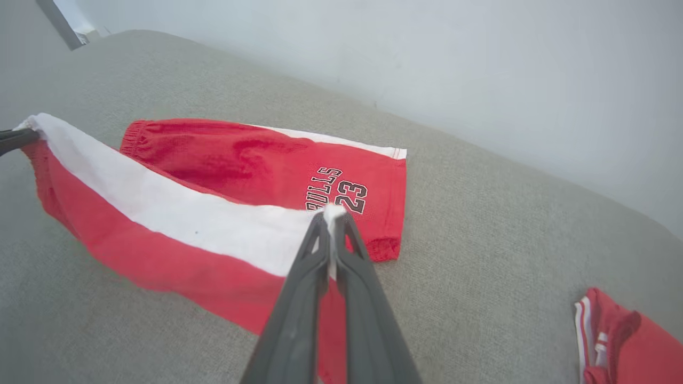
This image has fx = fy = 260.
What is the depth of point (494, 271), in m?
0.258
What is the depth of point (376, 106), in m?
0.569
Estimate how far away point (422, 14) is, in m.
0.415
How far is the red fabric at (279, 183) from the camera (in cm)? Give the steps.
True span ≈ 30.7 cm
Endpoints: (120, 146), (403, 213)
Span in pixels = √((403 − 120)² + (213 − 146)²) = 291 px
Distance = focal length × true span / span in pixels = 260 × 30.7 / 291 = 27.4 cm
